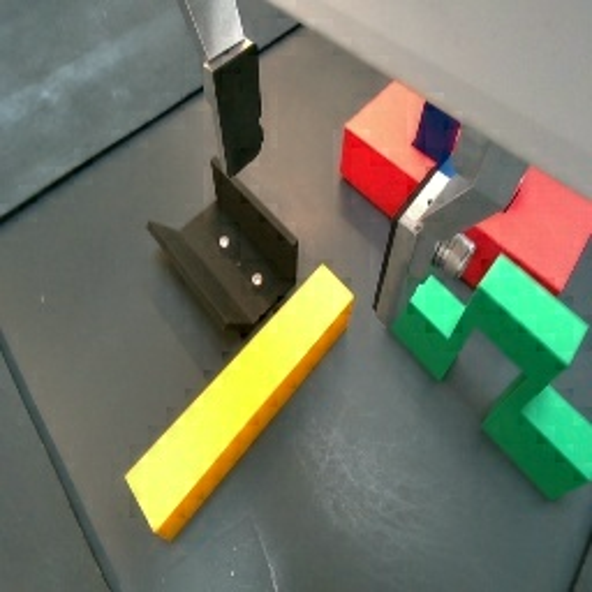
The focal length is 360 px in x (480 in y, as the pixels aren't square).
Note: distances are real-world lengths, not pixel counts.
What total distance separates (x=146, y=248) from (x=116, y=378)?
0.112m

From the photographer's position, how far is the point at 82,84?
0.427m

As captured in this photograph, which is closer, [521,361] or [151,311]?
[521,361]

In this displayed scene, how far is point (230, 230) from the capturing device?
38.2cm

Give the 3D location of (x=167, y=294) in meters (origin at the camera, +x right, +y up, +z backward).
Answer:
(-0.120, 0.001, -0.355)

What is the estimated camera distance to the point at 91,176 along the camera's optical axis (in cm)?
42.8

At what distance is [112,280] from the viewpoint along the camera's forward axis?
0.362 metres

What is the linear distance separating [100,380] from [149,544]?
0.117 metres

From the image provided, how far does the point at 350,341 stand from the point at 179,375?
155 millimetres

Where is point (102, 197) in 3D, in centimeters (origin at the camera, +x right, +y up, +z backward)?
(-21.5, 8.5, -41.4)

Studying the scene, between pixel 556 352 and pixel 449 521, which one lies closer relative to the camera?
pixel 556 352

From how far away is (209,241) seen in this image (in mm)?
375

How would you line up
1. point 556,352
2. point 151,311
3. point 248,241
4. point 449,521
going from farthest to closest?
point 248,241 > point 151,311 > point 449,521 > point 556,352

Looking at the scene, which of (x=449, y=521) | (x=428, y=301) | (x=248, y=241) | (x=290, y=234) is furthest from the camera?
(x=248, y=241)

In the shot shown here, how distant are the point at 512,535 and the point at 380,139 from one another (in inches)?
11.24

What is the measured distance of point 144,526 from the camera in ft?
0.871

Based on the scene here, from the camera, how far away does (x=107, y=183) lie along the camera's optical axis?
1.387ft

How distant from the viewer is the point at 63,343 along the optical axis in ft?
1.086

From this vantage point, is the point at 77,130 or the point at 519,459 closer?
the point at 519,459

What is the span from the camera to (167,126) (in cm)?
47.0

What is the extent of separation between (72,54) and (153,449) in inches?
14.79

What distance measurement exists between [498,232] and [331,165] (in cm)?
19.6

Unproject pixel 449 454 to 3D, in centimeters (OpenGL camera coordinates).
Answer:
(12.9, -9.6, -28.8)
